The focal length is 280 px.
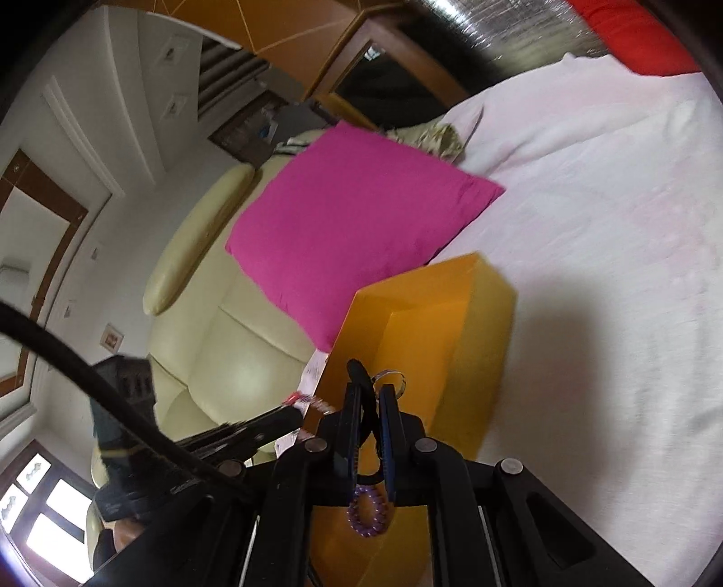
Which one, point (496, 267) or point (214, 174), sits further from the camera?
point (214, 174)

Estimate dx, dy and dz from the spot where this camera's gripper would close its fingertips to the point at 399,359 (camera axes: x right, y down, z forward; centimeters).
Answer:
(3.8, 1.1, 18.9)

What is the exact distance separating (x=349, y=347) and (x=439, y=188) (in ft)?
0.85

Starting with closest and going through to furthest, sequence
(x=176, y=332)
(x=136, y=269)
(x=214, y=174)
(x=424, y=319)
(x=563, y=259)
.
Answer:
(x=563, y=259) → (x=424, y=319) → (x=176, y=332) → (x=136, y=269) → (x=214, y=174)

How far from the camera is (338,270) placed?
1.254 ft

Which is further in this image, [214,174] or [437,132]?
[214,174]

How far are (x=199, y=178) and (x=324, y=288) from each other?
4.27 m

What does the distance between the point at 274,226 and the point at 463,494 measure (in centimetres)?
46.0

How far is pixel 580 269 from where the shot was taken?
18.3 centimetres

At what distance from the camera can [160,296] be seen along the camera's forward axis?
0.57 meters

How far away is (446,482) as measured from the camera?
0.06m

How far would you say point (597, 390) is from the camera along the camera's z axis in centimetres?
13.0

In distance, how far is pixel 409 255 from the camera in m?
0.37

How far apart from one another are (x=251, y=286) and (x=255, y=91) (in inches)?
207.02

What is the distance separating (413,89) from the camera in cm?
60.4

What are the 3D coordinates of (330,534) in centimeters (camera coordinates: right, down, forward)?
(-4.0, 24.4, 24.2)

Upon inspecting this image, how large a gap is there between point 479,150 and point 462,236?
0.20 meters

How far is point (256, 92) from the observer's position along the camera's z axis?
348.9 cm

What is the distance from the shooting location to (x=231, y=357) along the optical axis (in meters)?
0.51

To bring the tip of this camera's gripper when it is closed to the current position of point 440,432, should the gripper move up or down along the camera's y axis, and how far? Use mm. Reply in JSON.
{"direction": "down", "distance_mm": 34}

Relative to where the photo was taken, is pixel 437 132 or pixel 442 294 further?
pixel 437 132

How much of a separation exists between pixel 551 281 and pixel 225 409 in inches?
23.67

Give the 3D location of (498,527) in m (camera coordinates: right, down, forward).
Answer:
(0.035, 0.054, 0.051)

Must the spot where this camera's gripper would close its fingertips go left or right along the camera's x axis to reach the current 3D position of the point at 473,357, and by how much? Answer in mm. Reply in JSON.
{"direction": "right", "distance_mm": 73}

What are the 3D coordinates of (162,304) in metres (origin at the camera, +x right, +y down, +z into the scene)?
(-0.529, -0.037, 0.585)

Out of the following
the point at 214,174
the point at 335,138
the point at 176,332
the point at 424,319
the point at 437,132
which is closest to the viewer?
the point at 424,319

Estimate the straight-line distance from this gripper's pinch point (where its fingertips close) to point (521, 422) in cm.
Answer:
12.2
